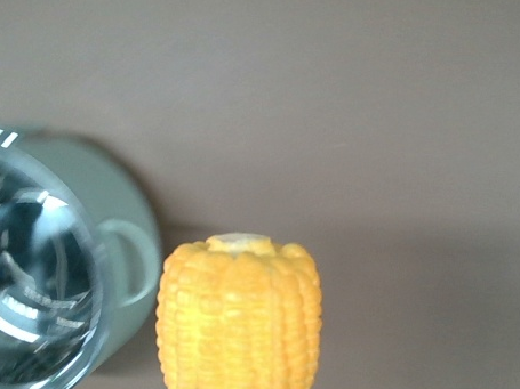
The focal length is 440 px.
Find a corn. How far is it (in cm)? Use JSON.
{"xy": [238, 327], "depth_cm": 11.9}
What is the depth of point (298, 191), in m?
0.45
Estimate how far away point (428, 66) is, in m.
0.41
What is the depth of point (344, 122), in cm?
43.1
